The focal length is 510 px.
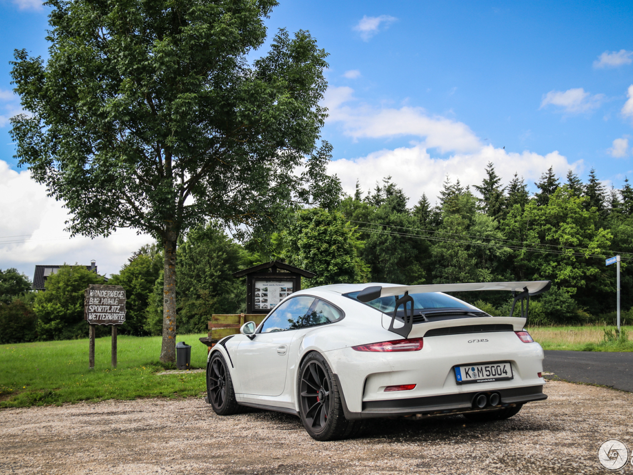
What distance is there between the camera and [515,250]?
56.4 metres

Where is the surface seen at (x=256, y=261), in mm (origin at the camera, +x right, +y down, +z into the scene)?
(-6690, 2637, 57440)

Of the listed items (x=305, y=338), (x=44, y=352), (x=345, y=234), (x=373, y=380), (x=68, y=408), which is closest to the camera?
(x=373, y=380)

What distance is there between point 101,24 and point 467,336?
42.1 ft

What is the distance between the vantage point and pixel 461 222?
5688 centimetres

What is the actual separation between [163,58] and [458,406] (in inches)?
427

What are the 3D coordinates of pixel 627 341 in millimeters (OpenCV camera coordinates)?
(11316, 3769, 18535)

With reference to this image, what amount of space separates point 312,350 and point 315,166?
11454mm

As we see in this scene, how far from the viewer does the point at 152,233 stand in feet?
46.7

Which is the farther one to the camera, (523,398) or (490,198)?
(490,198)

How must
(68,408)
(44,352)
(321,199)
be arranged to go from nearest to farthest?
(68,408)
(321,199)
(44,352)

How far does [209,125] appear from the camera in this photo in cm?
1388

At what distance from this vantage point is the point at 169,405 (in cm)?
723

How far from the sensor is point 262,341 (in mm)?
5450

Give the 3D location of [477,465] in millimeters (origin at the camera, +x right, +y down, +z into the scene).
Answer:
(1021, 1447, 3254)

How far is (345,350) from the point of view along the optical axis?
161 inches

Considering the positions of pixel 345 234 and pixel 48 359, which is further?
pixel 345 234

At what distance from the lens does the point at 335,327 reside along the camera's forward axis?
4412mm

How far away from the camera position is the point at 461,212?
60.8m

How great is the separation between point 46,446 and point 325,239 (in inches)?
1483

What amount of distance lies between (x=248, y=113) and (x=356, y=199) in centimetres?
4977

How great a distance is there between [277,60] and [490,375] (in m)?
13.2

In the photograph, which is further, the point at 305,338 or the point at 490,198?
the point at 490,198
